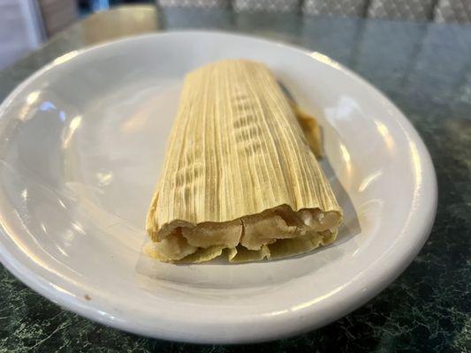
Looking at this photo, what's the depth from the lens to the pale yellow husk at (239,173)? 30.4 centimeters
